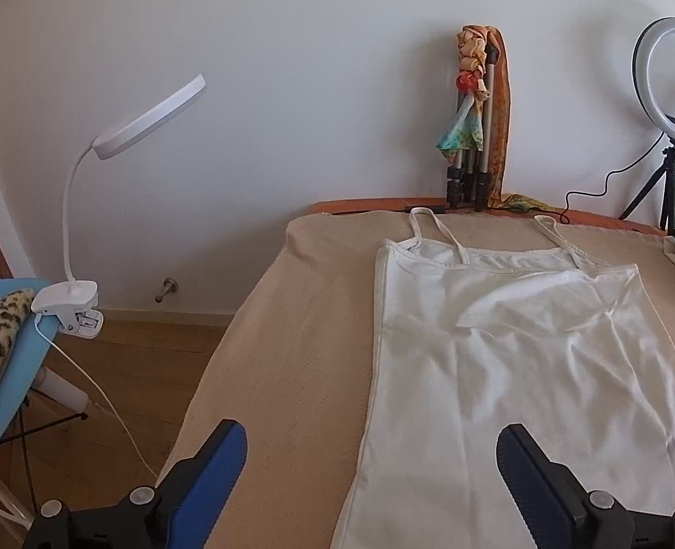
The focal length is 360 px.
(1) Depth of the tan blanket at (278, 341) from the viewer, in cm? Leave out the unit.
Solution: 36.4
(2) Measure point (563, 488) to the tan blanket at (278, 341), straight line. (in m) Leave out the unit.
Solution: 0.326
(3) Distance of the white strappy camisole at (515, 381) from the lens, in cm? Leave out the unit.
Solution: 27.0
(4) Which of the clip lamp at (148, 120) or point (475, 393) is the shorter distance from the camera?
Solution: clip lamp at (148, 120)
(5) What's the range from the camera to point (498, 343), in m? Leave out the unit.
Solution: 0.301
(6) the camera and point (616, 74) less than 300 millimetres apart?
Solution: no
